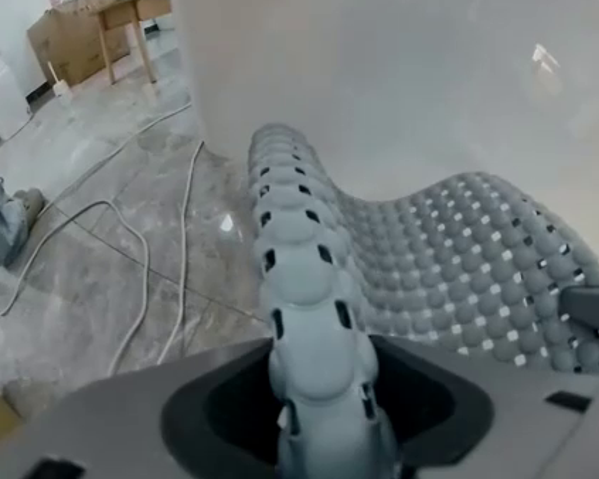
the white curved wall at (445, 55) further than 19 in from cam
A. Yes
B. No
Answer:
B
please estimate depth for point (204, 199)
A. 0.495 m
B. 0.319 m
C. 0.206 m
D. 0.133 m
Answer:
A
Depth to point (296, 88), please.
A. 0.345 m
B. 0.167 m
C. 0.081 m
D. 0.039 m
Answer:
A
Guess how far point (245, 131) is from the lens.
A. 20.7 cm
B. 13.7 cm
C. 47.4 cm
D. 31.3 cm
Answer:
C
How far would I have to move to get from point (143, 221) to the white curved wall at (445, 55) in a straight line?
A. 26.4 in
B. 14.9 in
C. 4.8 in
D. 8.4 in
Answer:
A
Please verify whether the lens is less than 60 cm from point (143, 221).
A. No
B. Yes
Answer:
B
